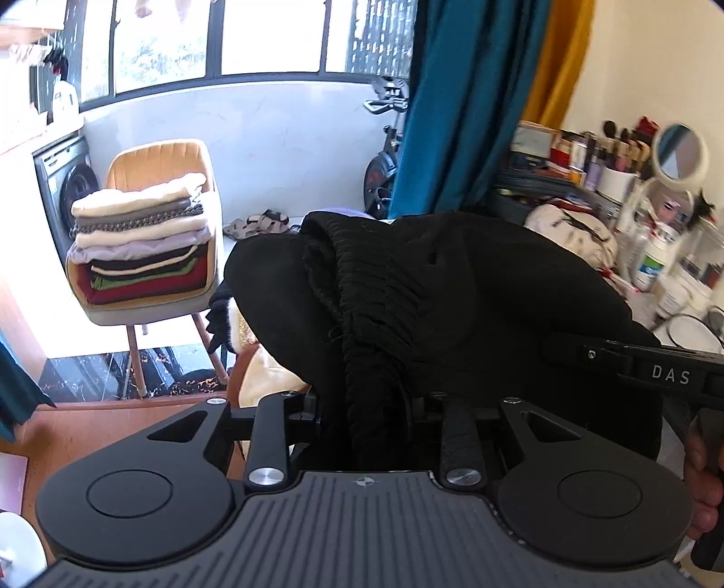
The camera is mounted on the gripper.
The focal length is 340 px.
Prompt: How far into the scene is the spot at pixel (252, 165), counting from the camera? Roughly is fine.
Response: 206 cm

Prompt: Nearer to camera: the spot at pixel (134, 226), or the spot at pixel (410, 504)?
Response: the spot at pixel (410, 504)

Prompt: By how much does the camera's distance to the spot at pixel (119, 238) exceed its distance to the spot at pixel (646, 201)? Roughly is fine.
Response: 13 cm

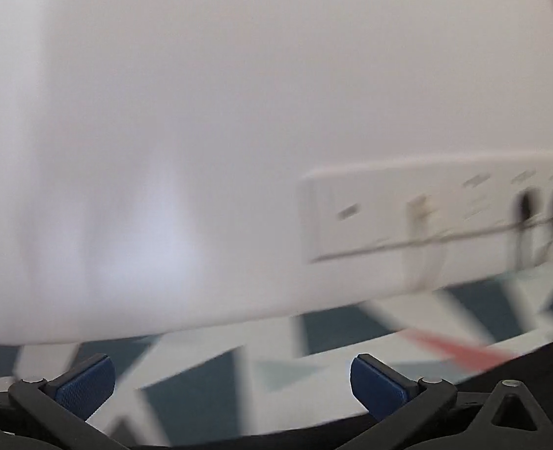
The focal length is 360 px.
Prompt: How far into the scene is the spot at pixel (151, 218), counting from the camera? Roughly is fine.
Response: 38 cm

